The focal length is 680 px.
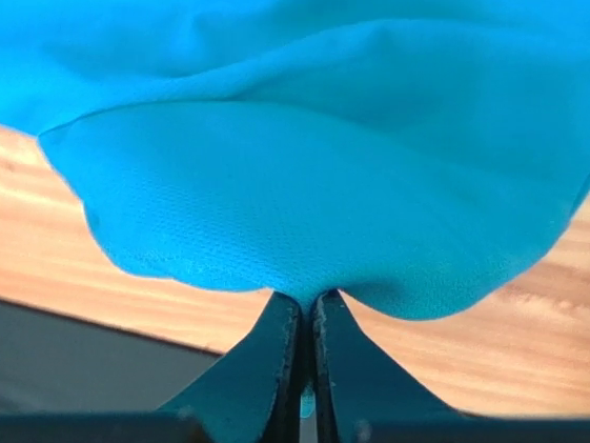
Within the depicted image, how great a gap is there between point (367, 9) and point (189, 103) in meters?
0.072

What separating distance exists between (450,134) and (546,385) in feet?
0.364

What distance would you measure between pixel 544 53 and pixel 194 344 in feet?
0.624

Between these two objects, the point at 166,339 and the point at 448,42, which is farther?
the point at 166,339

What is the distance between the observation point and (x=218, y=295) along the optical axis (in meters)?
0.294

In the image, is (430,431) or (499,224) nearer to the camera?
(430,431)

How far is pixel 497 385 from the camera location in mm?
274

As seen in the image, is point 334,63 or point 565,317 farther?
point 565,317

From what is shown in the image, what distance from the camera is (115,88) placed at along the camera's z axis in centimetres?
25.7

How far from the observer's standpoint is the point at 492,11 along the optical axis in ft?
0.728

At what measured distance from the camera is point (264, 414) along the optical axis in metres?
0.076

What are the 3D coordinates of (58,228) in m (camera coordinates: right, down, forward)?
(-0.105, 0.003, 0.305)

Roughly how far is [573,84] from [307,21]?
0.093 metres

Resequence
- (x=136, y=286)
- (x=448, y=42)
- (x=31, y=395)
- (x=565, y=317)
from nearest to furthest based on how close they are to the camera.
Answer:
(x=448, y=42) → (x=565, y=317) → (x=136, y=286) → (x=31, y=395)

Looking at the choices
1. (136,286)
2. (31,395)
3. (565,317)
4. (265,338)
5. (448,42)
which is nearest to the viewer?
(265,338)

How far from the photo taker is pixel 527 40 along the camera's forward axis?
0.723ft

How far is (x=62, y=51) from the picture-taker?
263mm

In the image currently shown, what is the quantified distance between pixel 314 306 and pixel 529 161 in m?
0.140

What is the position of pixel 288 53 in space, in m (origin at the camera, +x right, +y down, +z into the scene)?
(-0.002, -0.059, 0.237)

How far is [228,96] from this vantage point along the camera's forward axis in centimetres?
24.8

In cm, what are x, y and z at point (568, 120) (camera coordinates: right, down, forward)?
(9.3, -3.4, 22.6)

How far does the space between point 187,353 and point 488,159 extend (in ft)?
0.521

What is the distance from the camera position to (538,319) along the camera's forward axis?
0.259 meters
